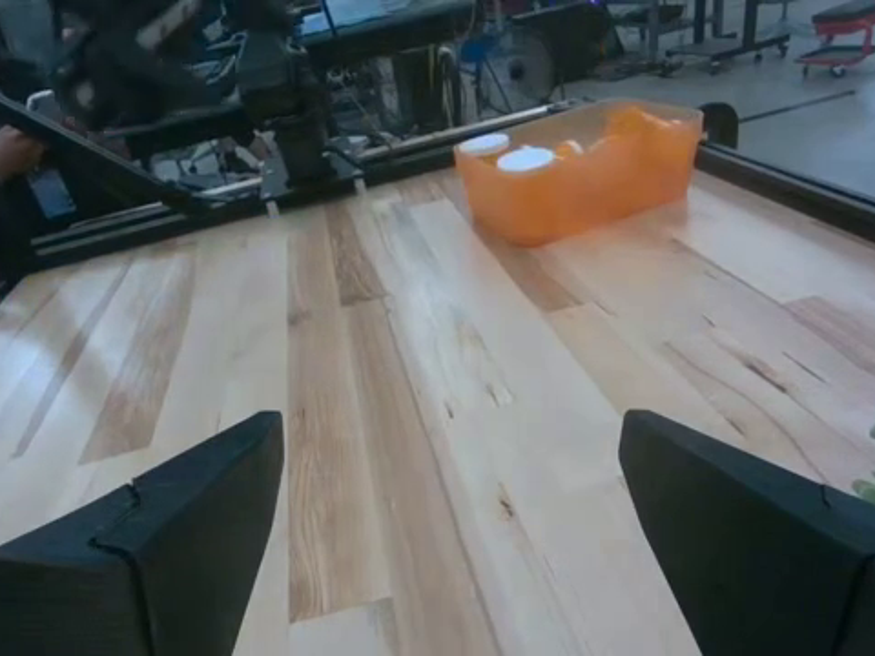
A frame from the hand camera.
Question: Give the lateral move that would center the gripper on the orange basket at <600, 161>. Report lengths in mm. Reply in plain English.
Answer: Measured sideways from the fingers, the position of the orange basket at <600, 161> is 152 millimetres right.

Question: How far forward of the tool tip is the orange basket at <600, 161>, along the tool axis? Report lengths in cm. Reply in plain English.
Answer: For the fingertips to be even with the orange basket at <600, 161>, the arm must advance 39.6 centimetres.

